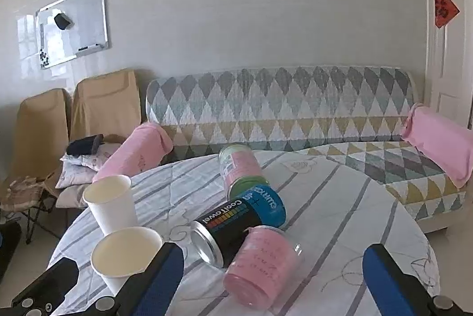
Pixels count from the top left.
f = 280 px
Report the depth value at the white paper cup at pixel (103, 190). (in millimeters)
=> Roughly 331 millimeters
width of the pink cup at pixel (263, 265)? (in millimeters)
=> Roughly 54 millimeters
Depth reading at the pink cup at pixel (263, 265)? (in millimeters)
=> Roughly 247 millimeters
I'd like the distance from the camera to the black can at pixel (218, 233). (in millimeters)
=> Roughly 292 millimeters
